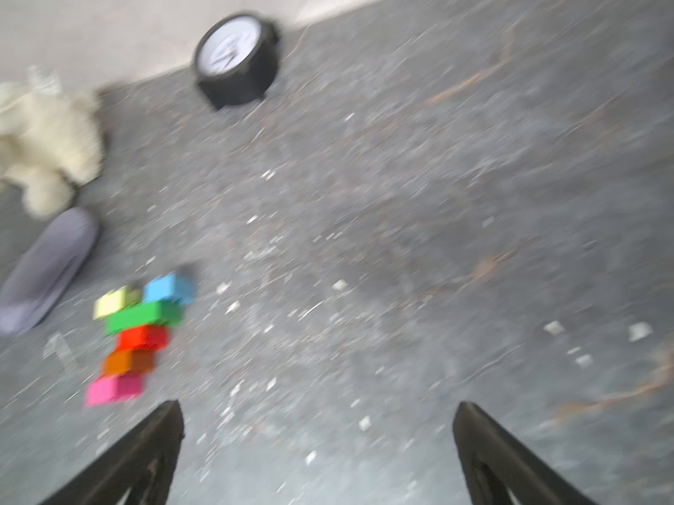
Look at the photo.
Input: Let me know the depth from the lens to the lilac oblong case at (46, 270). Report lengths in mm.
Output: The depth is 317 millimeters.
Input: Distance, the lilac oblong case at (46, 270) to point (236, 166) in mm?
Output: ~251 millimeters
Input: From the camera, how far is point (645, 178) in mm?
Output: Point (645, 178) sits about 228 millimeters away.
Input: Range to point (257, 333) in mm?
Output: It's roughly 266 millimeters from the lens.
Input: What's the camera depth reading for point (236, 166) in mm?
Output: 335 millimeters.
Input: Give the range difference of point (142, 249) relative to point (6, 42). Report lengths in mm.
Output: Approximately -79 millimeters.
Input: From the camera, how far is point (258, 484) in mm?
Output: 227 millimeters.
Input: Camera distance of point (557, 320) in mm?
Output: Point (557, 320) sits about 214 millimeters away.
